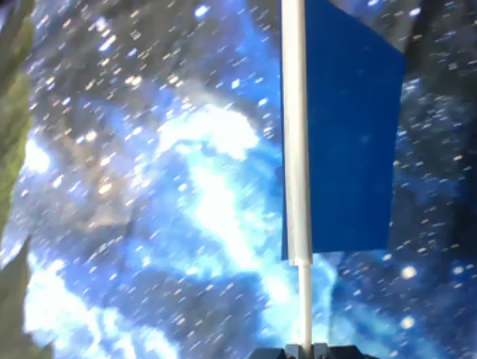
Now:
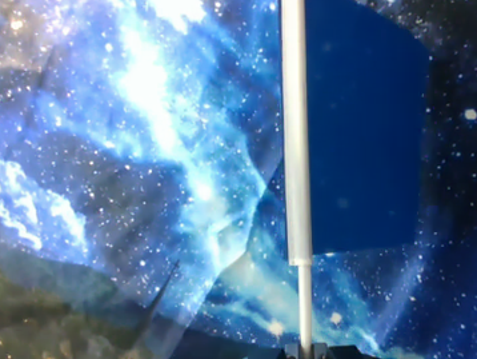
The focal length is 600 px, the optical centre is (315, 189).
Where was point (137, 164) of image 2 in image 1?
[218, 282]
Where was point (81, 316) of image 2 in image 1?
out of view
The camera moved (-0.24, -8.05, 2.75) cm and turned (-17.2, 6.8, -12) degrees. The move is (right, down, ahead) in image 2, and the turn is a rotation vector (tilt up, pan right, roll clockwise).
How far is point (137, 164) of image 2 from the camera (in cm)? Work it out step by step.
Match in image 1: (218, 282)
Lens distortion: small
Without the rotation = (218, 282) rotated by (17.2, -6.8, 12) degrees = (144, 71)
Parallax in y = 71 - 164 = -93 px
Pixels from centre = 71 - 189 = -118 px
Depth = (focal length · move down - pixels from centre · move ahead) / parallax = (600 · (-8.05) - (-118) · 2.75) / (-93) = (-4830 - (-324.5)) / (-93) = -4505.5 / (-93) = 48.4 cm
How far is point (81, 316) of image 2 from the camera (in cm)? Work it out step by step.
Match in image 1: out of view, so can't triangulate
Estimated depth ≈ 50.2 cm
